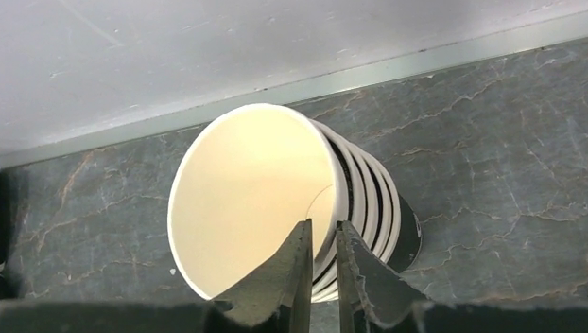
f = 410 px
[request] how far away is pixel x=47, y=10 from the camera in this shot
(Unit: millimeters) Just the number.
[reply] 319
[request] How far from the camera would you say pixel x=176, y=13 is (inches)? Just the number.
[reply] 12.6
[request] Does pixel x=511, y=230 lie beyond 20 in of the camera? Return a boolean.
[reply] false
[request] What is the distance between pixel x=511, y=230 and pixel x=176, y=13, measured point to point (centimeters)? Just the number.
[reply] 29.6
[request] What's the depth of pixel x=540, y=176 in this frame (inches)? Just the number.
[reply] 11.0
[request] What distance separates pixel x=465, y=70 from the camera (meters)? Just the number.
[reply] 0.324
